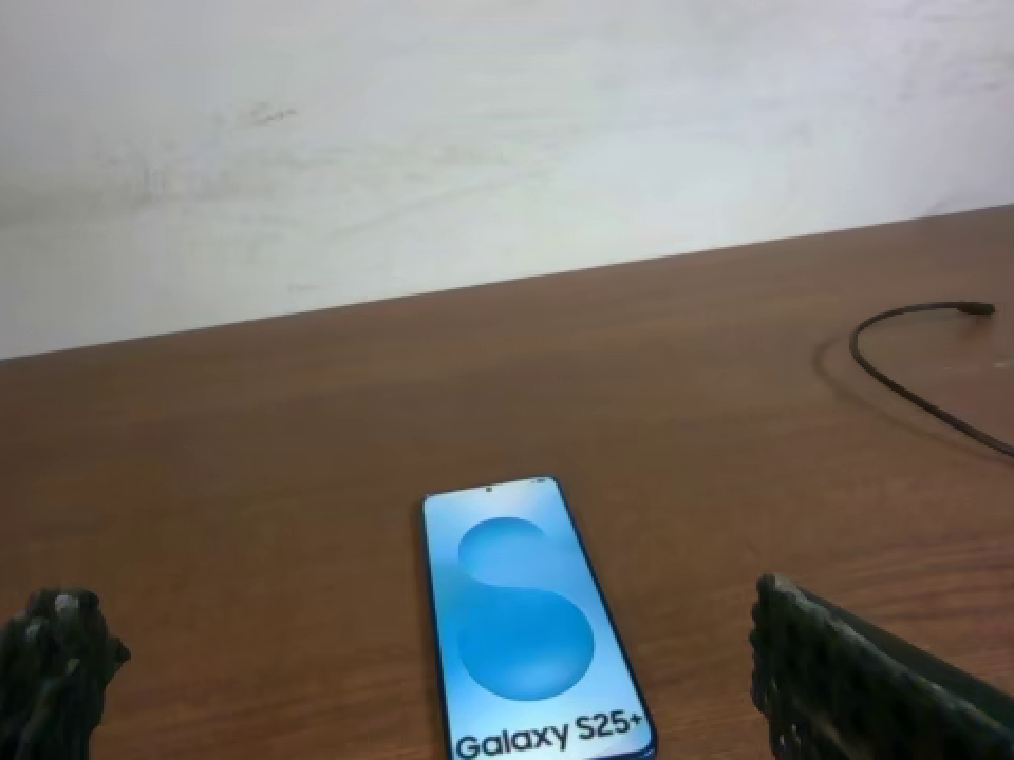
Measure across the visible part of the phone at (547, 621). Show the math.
True span ≈ 7.5 cm
Opposite edges: (436, 634), (609, 615)
Span in pixels = sqrt((609 - 436)^2 + (634 - 615)^2) = 174 px
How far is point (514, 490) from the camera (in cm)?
36.6
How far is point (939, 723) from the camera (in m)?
0.062
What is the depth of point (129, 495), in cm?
42.2
